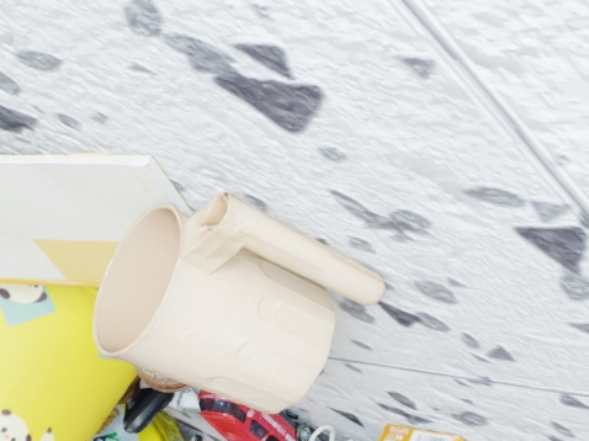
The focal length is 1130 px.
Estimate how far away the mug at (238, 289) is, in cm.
58.9
